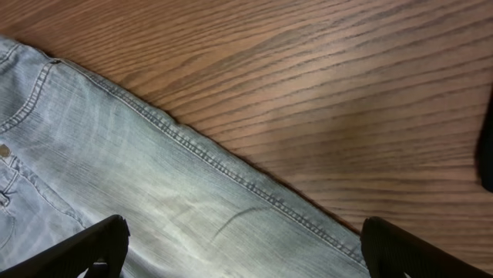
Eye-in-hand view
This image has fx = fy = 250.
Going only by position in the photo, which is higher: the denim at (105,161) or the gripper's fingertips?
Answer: The denim at (105,161).
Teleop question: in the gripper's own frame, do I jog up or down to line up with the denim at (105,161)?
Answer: Down.
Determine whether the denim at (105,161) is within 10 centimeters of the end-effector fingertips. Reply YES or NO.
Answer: NO.
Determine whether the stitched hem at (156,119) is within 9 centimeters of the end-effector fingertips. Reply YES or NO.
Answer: NO.
